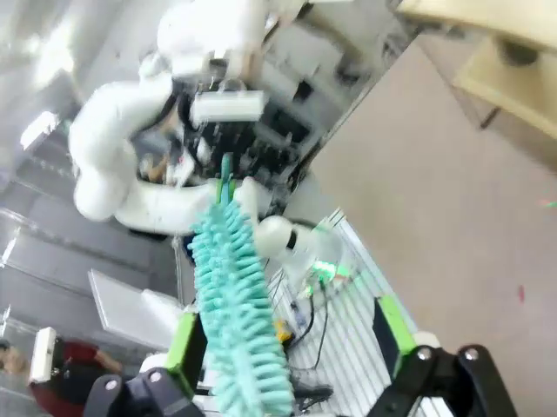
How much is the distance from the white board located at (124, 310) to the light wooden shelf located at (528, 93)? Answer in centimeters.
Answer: 105
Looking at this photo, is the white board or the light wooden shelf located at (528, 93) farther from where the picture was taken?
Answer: white board
